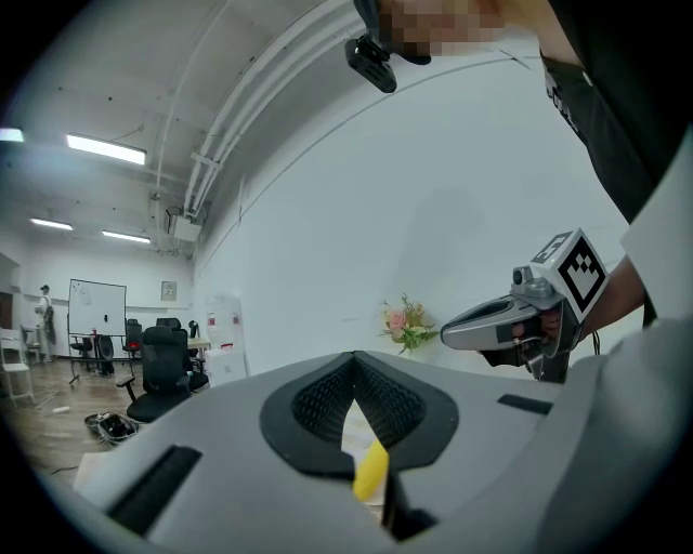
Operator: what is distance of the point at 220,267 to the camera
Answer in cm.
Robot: 181.3 centimeters
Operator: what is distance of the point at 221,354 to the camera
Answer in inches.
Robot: 41.7 inches
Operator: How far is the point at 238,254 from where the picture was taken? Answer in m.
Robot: 1.431 meters
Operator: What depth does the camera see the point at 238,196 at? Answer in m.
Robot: 1.614 meters
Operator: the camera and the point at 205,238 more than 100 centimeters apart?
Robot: yes
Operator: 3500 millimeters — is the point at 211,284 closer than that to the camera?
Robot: yes
